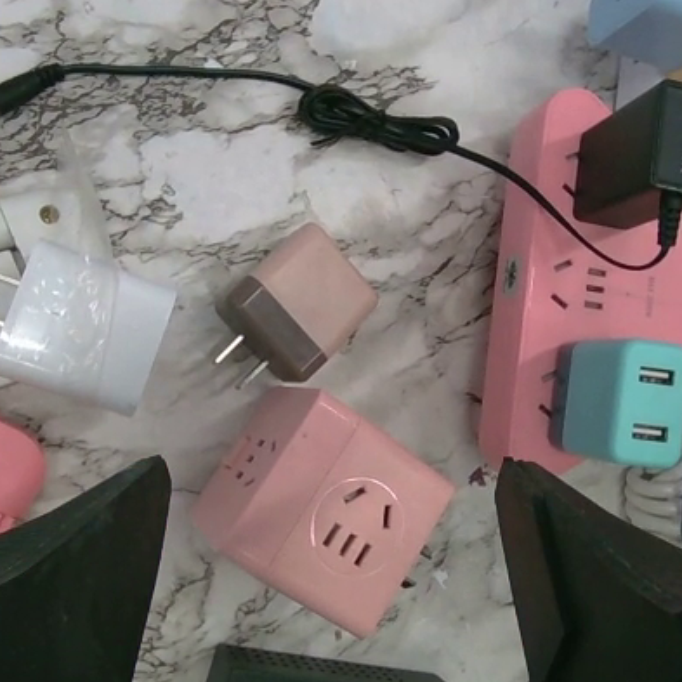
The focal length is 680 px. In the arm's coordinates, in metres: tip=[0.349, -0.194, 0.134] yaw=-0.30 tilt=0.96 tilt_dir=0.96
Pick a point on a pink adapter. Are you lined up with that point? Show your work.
Pink adapter: at (318, 504)
Spot straight below the gripper: (257, 455)
Error right in the image ≈ 0.016 m
Error up in the image ≈ -0.014 m
Image right, in the arm's axes = (cos(yaw), sin(yaw)) = (cos(-0.30), sin(-0.30)) = (0.955, -0.296)
Image up, in the arm's axes = (-sin(yaw), cos(yaw)) = (0.296, 0.955)
Move = error right × image right + error up × image up = 0.016 × (0.955, -0.296) + (-0.014) × (0.296, 0.955) = (0.011, -0.018) m
New position = tip + move = (0.349, -0.194) + (0.011, -0.018) = (0.360, -0.212) m
Length of the move = √(0.011² + (-0.018)²) = 0.021 m
Lined up (within 0.02 m)? 0.021 ≥ 0.02, so no
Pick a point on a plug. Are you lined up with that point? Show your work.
Plug: at (623, 391)
Spot straight below the gripper: (257, 455)
Error right in the image ≈ 0.104 m
Error up in the image ≈ 0.020 m
Image right, in the arm's axes = (cos(yaw), sin(yaw)) = (cos(-0.30), sin(-0.30)) = (0.955, -0.296)
Image up, in the arm's axes = (-sin(yaw), cos(yaw)) = (0.296, 0.955)
Move = error right × image right + error up × image up = 0.104 × (0.955, -0.296) + 0.020 × (0.296, 0.955) = (0.105, -0.012) m
New position = tip + move = (0.349, -0.194) + (0.105, -0.012) = (0.454, -0.206) m
Length of the move = √(0.105² + (-0.012)²) = 0.106 m
Lined up (within 0.02 m)? 0.106 ≥ 0.02, so no
